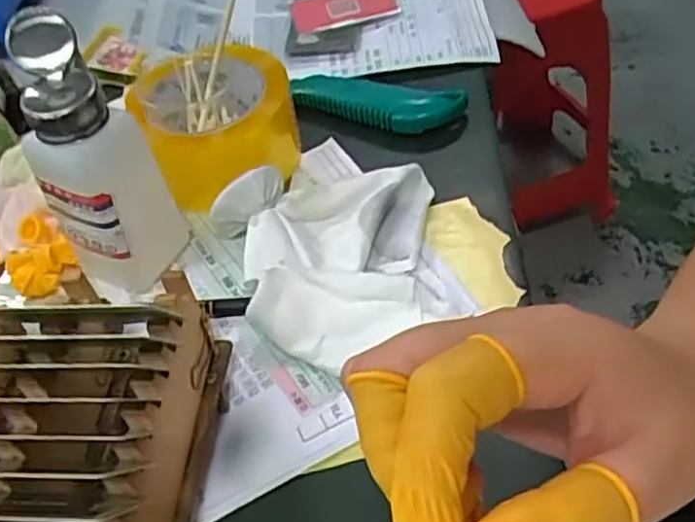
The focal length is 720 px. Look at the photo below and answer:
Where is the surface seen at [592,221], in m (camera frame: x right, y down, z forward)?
(0.457, -0.074, 1.353)

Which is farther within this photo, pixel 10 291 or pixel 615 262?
pixel 615 262

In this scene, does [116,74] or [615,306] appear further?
[615,306]

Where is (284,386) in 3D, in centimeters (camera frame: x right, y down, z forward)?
(-3.3, 6.6, 37.6)

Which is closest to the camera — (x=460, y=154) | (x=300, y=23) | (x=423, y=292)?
(x=423, y=292)

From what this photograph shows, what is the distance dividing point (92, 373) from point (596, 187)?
1.18 m

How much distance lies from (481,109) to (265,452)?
11.23 inches

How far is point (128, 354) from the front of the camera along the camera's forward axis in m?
0.38

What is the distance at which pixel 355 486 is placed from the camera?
0.34 m

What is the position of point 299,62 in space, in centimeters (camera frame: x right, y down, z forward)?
(-3.8, -15.7, 56.9)

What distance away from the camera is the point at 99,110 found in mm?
370

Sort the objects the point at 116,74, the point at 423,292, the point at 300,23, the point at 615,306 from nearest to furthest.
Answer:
1. the point at 423,292
2. the point at 116,74
3. the point at 300,23
4. the point at 615,306

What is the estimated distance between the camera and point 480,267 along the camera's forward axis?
414mm

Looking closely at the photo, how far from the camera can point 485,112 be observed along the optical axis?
50.8cm

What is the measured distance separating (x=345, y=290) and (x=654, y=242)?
3.618 ft

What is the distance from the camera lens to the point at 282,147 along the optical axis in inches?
20.13

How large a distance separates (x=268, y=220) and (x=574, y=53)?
0.87m

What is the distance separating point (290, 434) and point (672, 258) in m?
1.14

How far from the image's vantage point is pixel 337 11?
0.58 meters

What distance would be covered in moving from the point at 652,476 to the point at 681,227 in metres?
1.32

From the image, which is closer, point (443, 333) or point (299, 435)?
point (443, 333)

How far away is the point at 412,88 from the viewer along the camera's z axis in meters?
0.51

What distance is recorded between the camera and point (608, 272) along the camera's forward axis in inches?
51.84
